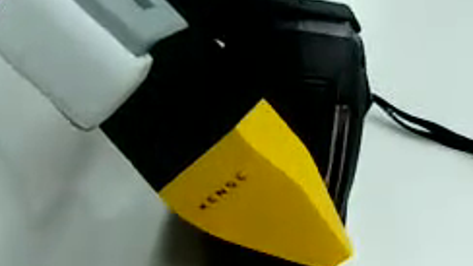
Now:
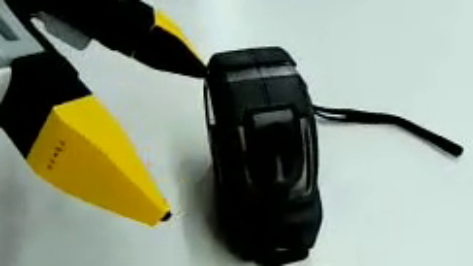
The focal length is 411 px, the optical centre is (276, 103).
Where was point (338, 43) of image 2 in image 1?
[447, 41]
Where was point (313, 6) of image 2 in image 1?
out of view
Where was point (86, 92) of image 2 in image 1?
moved
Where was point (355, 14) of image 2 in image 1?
out of view
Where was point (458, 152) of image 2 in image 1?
out of view
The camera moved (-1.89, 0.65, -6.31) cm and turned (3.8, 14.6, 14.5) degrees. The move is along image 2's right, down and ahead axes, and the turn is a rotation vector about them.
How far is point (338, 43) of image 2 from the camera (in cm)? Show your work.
Same point in image 1: (447, 41)
Lens distortion: too large to triangulate
Depth by eye ≈ 41.1 cm
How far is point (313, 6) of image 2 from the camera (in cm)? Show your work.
Same point in image 1: out of view, so can't triangulate
Depth by eye ≈ 49.9 cm
